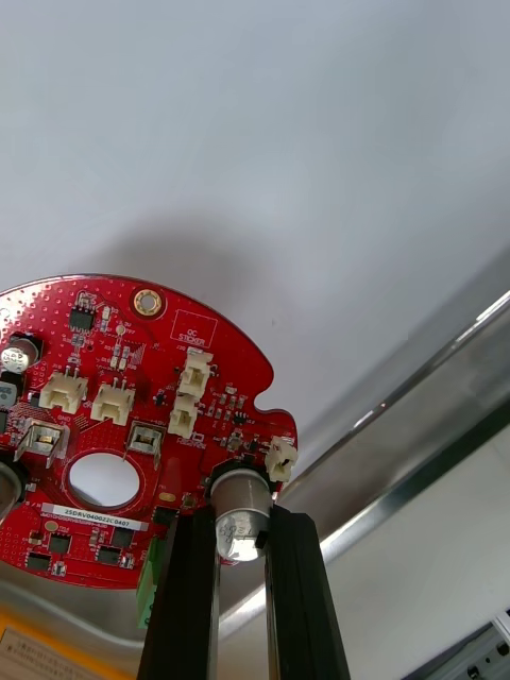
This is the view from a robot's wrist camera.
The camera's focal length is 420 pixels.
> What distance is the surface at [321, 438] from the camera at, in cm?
15.6
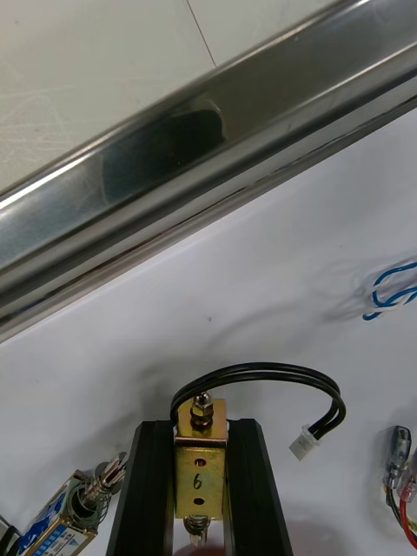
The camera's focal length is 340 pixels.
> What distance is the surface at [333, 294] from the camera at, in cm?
10.3
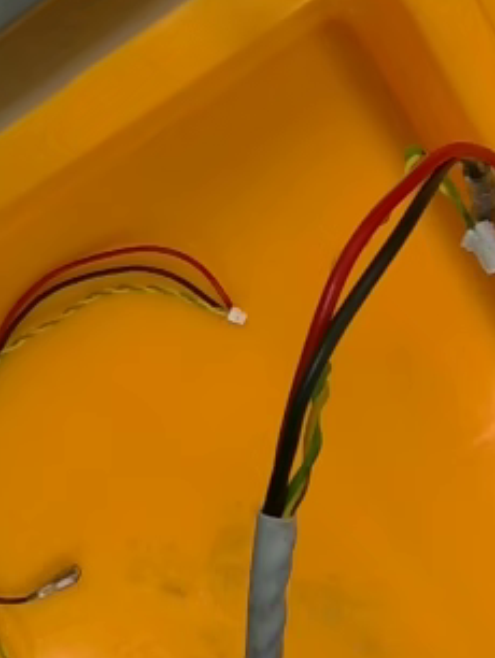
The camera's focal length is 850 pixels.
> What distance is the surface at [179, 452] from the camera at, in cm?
29.8
